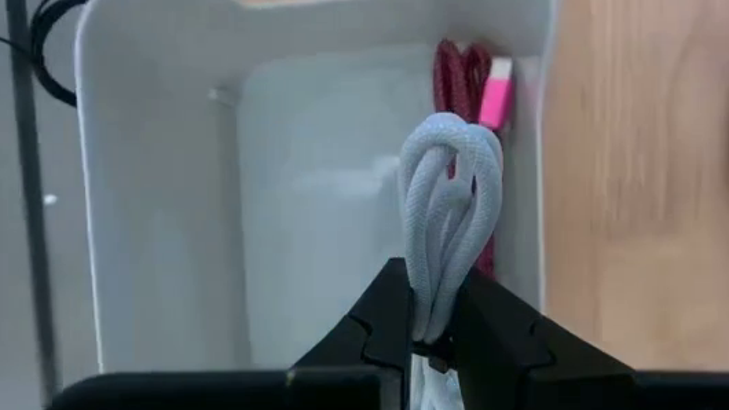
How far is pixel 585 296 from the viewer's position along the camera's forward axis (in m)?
0.17

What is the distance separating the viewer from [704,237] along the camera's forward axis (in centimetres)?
16.2

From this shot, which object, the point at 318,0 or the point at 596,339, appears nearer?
the point at 318,0

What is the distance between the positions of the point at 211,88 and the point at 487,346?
16.3 centimetres

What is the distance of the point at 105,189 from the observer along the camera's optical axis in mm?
142

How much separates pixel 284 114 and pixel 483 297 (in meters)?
0.14

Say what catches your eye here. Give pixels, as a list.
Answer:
- red cable (472, 76)
- pale grey bundled cable (451, 200)

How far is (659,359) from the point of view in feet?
0.56

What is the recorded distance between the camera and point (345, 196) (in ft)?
0.64

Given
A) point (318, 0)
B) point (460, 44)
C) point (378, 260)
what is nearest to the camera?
point (318, 0)

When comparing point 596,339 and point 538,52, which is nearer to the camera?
point 538,52

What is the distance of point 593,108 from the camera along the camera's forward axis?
0.17 meters

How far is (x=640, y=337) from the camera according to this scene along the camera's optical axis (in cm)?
17.1

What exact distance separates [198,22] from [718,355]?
22.9 centimetres

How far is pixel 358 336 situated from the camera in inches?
2.68

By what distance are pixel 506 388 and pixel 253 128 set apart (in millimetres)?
167

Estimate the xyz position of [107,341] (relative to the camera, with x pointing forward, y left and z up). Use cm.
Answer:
(14.2, 7.9, -4.2)

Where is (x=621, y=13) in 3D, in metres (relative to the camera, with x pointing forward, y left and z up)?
(0.164, -0.099, 0.074)
